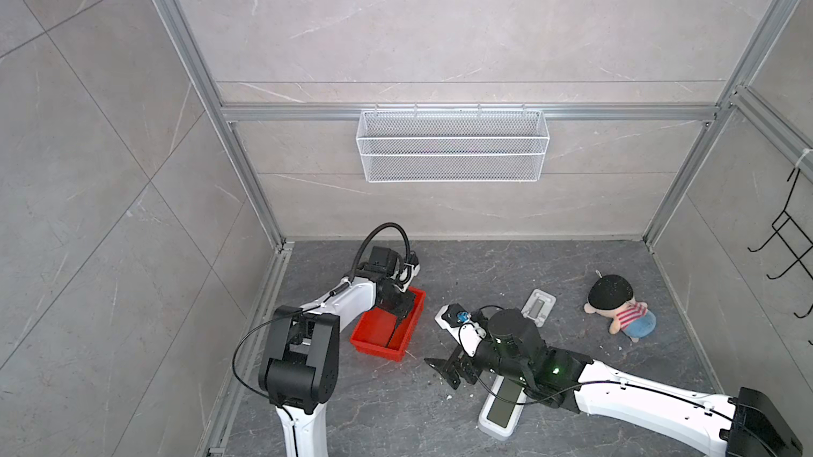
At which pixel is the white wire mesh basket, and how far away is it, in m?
(389, 152), 0.959 m
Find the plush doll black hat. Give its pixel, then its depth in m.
(610, 290), 1.000 m
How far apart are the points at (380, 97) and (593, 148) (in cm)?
56.3
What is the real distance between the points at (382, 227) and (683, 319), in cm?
88.9
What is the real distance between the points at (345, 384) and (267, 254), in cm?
57.1
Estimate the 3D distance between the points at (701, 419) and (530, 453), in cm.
45.2
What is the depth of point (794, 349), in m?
0.776
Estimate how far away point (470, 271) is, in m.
1.161
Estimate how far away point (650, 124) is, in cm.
98.7
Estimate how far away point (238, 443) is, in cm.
84.7
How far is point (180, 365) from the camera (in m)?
0.781
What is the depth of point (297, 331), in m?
0.584
